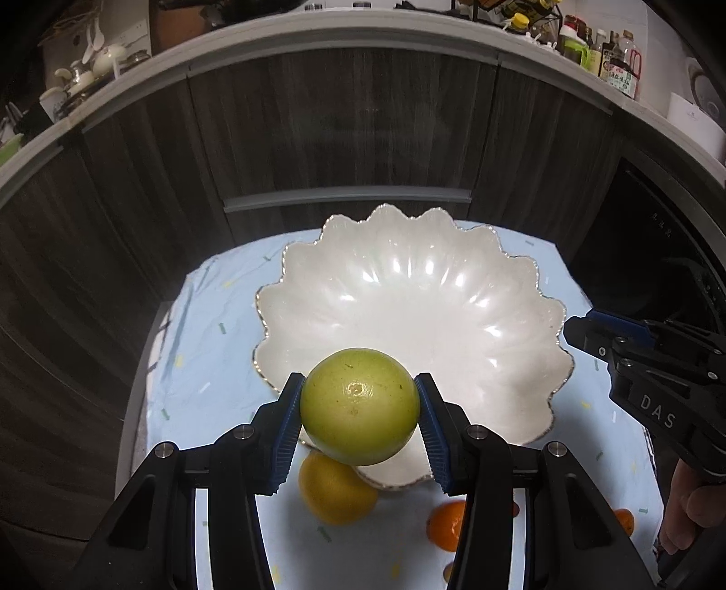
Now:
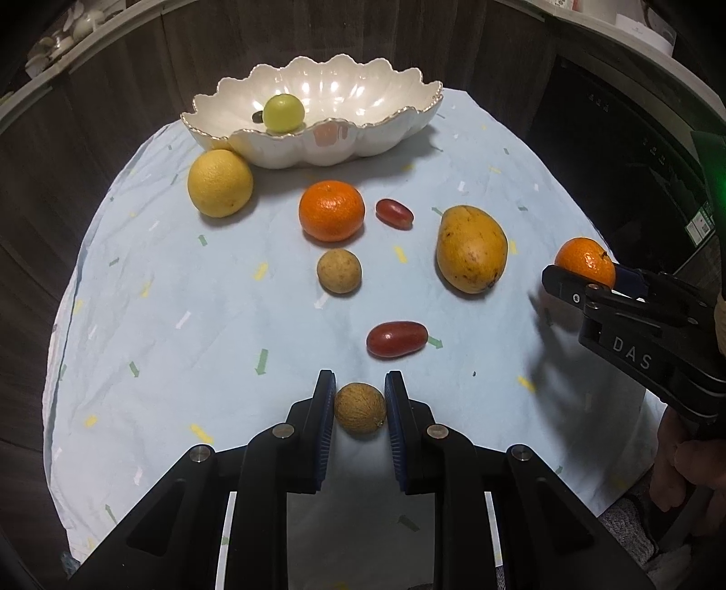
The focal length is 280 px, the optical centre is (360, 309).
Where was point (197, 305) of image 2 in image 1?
out of view
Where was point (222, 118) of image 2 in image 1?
[298, 324]
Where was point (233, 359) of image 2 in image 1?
out of view
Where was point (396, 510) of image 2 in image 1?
out of view
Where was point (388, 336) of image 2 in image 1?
out of view
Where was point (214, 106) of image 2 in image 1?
[285, 304]
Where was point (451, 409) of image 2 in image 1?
out of view
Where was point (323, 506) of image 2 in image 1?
out of view
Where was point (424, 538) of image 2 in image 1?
out of view
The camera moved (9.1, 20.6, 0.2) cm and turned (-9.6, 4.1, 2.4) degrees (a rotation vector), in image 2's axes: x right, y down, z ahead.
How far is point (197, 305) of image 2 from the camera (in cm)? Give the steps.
Same point in image 1: out of view, so can't triangulate
Estimated depth ≈ 16.3 cm
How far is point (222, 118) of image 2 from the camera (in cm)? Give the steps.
Same point in image 1: (298, 324)
Lens distortion: too large to triangulate
Estimated depth ≈ 25.0 cm
